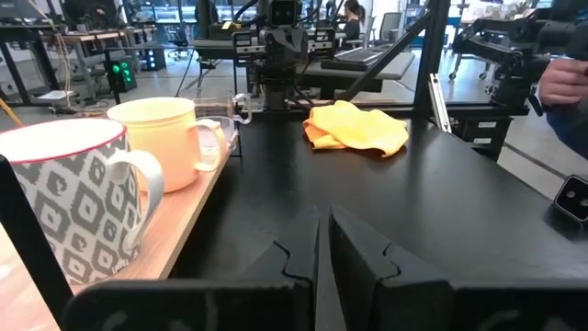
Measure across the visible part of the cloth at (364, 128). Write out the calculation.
Real span ~ 20.4 cm
Edge pixels: (304, 121), (407, 134)
Span in the image = sqrt((407 - 304)**2 + (134 - 121)**2) = 104 px
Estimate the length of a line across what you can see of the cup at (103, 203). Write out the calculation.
Real span ~ 10.6 cm
Edge pixels: (60, 120), (133, 259)
Span in the image = sqrt((133 - 60)**2 + (259 - 120)**2) = 157 px
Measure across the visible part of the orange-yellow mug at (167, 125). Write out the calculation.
Real span ~ 10.0 cm
Edge pixels: (146, 98), (202, 171)
Span in the image = sqrt((202 - 146)**2 + (171 - 98)**2) = 92 px
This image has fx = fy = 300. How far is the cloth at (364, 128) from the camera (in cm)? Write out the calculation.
Distance from the camera = focal length * real span / span in the image = 300 * 20.4 / 104 = 58.8 cm
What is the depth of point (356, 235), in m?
0.078
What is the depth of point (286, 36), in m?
0.484
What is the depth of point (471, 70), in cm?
410.6
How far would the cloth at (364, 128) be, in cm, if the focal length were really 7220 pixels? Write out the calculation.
Distance from the camera = focal length * real span / span in the image = 7220 * 20.4 / 104 = 1416.2 cm
